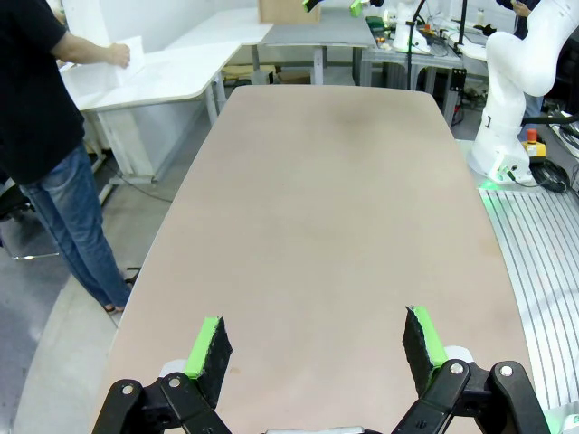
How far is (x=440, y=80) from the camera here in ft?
6.717

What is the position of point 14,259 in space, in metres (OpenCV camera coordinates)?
(-1.946, 0.248, 1.707)

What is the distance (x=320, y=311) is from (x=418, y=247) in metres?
0.197

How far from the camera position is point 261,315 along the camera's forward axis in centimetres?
43.9

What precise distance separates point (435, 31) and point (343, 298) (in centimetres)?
238.1

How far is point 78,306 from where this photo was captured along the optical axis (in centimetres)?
146.9

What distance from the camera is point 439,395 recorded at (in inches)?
3.00

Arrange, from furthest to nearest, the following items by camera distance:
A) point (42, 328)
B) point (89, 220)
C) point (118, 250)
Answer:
point (118, 250) → point (42, 328) → point (89, 220)

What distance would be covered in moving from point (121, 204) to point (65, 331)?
37.26 inches

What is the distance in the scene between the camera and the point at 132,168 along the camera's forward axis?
211.0cm

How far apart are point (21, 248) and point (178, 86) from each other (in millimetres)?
1825

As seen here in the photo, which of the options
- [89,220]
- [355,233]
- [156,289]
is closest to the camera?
[156,289]

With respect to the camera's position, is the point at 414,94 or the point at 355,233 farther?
the point at 414,94

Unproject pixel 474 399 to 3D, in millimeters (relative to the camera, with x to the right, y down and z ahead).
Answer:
(57, 55, 81)

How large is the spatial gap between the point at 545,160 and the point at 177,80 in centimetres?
133.0

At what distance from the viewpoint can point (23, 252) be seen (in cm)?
175.1

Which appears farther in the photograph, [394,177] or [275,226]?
[394,177]

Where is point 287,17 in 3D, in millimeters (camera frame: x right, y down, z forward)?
(-27, -1412, 1945)

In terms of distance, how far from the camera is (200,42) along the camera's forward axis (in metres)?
1.820

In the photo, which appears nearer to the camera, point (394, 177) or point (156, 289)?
point (156, 289)

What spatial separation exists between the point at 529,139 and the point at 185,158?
7.099 feet

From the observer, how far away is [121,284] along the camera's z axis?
129.0 cm

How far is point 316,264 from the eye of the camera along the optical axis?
49.4 centimetres
